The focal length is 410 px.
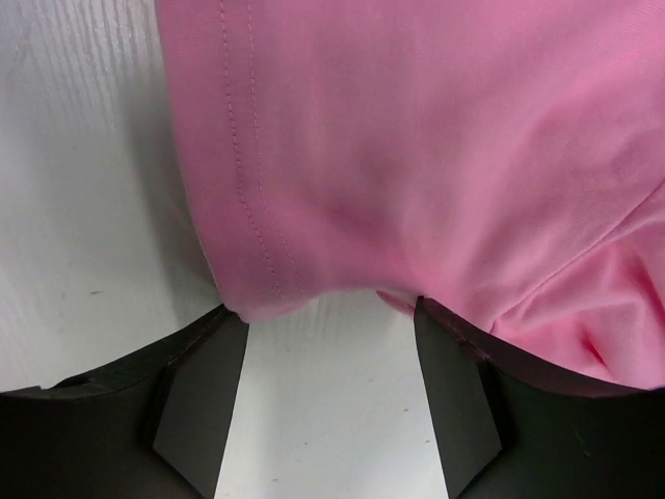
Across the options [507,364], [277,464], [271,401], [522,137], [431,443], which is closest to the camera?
[507,364]

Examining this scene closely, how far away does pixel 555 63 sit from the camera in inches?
4.79

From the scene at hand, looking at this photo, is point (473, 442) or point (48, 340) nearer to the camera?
point (473, 442)

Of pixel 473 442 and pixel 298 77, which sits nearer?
pixel 473 442

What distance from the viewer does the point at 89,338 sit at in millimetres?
143

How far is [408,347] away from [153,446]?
127 mm

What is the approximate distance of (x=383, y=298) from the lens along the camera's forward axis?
0.16 meters

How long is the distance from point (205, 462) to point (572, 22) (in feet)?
0.51

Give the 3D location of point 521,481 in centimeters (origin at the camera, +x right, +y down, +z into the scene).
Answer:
(3.2, 3.9, 6.8)

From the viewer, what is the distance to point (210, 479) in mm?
107

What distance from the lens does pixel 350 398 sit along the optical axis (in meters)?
0.19

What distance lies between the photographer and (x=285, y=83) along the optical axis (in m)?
0.11

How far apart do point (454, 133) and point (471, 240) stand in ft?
0.14

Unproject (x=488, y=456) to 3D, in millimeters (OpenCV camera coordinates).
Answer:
(30, 40, 77)

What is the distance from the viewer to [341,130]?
124 mm

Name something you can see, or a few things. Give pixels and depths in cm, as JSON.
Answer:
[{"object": "pink shirt", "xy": [416, 135], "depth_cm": 12.8}, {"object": "desk", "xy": [83, 156], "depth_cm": 10.8}]

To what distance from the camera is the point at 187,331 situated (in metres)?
0.11

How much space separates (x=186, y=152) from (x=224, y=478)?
17.6 cm
